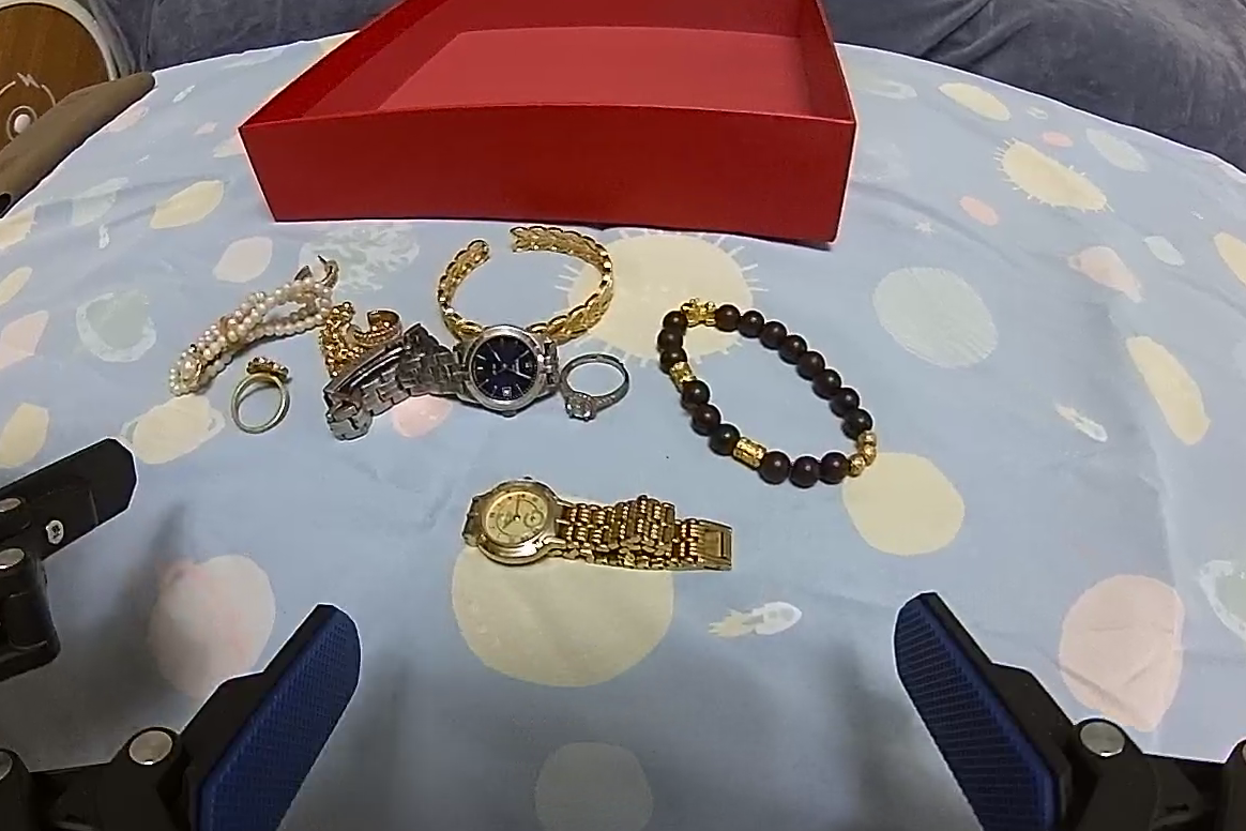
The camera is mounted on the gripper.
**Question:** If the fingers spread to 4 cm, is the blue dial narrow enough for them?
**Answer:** yes

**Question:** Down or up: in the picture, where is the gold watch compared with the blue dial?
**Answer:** down

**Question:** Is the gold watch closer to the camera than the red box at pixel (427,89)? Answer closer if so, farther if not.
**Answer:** closer

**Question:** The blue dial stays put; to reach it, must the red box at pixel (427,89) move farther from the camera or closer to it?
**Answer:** closer

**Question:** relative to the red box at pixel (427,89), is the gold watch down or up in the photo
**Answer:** down

